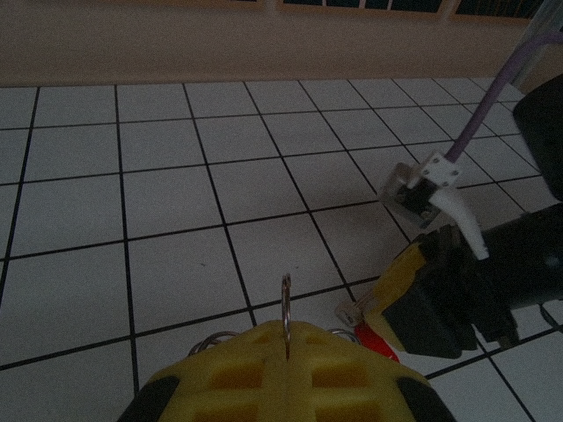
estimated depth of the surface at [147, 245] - 13 inches
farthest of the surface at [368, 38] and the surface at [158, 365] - the surface at [368, 38]
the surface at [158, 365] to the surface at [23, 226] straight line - 8 inches
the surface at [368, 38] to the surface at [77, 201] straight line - 22 inches
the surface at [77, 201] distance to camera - 14 inches
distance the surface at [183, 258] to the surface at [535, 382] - 13 inches
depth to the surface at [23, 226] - 13 inches
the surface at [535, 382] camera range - 12 inches
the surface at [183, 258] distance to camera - 13 inches
